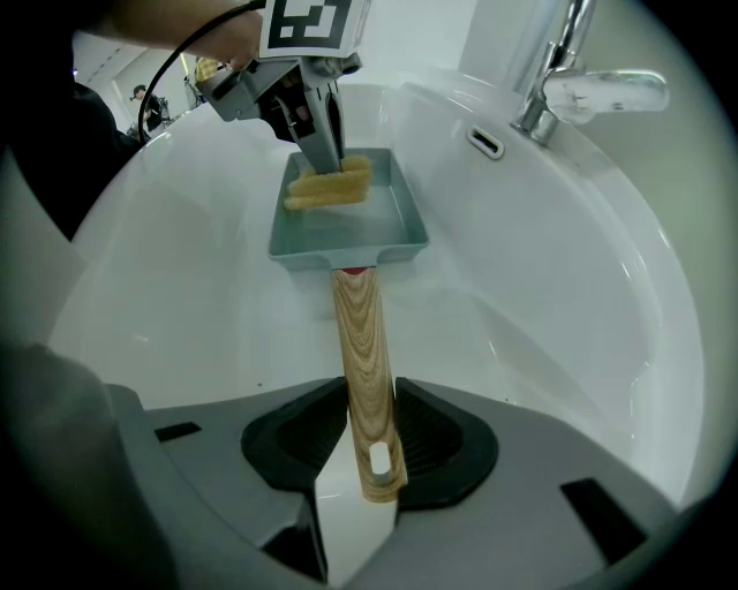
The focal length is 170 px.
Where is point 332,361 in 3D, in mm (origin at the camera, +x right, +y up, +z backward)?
(-34, -62, -152)

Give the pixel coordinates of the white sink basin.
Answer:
(555, 288)

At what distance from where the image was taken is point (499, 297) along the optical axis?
5.65 inches

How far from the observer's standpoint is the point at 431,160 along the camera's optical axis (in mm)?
193

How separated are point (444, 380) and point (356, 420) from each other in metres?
0.088

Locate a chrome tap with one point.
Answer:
(564, 82)

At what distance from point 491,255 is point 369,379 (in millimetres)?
154

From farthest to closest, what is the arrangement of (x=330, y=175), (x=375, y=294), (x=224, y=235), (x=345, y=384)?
(x=224, y=235), (x=330, y=175), (x=375, y=294), (x=345, y=384)

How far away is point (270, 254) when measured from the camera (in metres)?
0.154

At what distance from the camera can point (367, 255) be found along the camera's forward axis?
0.509ft

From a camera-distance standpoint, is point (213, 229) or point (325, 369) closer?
point (325, 369)

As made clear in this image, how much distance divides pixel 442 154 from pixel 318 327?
248 mm

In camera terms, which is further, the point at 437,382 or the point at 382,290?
the point at 382,290

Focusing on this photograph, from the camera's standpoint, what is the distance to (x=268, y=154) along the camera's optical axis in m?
0.265

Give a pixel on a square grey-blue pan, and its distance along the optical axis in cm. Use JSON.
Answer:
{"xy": [345, 212], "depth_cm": 21.9}

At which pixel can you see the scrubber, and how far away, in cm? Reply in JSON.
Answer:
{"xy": [328, 186], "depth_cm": 17.1}

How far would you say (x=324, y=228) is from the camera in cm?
20.7

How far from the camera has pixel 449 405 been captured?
0.070 m

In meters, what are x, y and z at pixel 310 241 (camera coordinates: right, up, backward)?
(-0.071, 0.062, -0.199)

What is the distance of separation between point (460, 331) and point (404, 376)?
2.83 inches

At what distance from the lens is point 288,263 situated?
165mm
